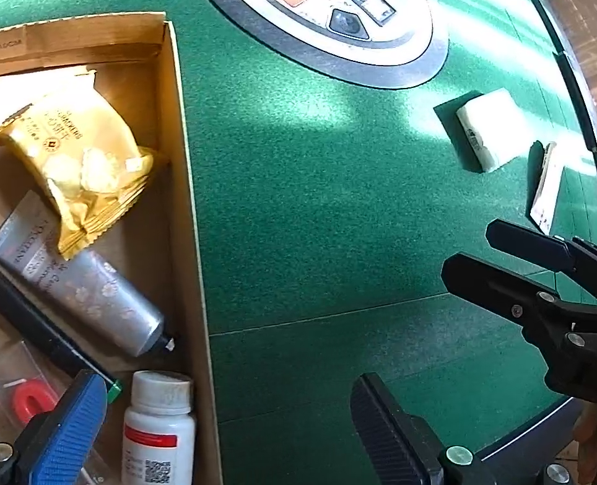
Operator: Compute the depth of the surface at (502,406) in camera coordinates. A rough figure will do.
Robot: 0.23 metres
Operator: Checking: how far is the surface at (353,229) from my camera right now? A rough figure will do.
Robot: 0.20 metres
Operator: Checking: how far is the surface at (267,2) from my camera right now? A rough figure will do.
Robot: 0.20 metres
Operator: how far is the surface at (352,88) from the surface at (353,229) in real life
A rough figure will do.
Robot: 0.09 metres
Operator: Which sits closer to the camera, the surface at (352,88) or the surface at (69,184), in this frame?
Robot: The surface at (69,184)
